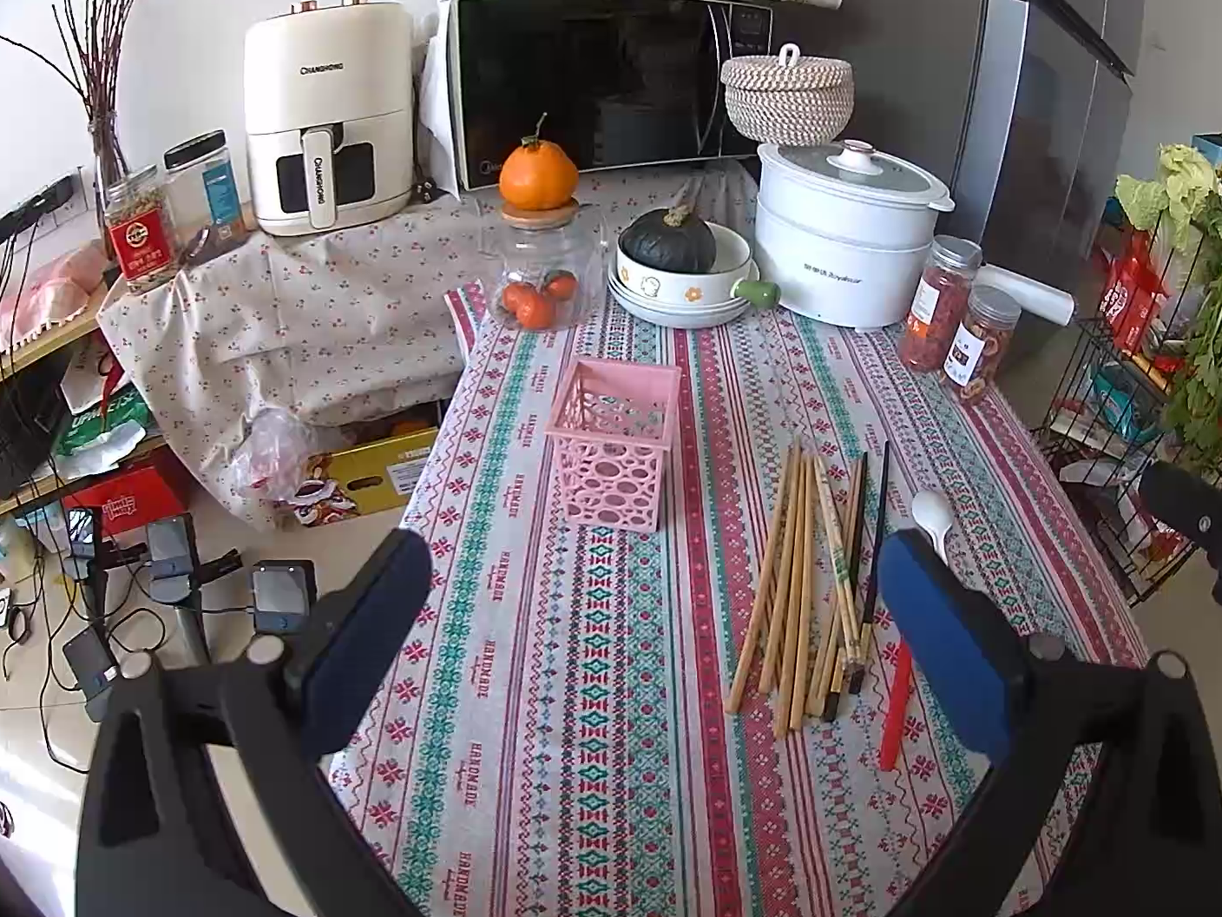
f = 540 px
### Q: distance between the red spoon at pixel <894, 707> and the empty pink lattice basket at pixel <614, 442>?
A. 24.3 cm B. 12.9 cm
A. 24.3 cm

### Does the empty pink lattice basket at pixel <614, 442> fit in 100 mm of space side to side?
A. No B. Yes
B. Yes

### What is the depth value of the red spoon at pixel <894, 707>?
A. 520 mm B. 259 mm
B. 259 mm

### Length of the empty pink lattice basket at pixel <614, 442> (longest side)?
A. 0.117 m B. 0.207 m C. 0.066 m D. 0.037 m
A. 0.117 m

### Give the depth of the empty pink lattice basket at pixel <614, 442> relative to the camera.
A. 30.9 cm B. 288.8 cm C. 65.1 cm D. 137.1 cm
A. 30.9 cm

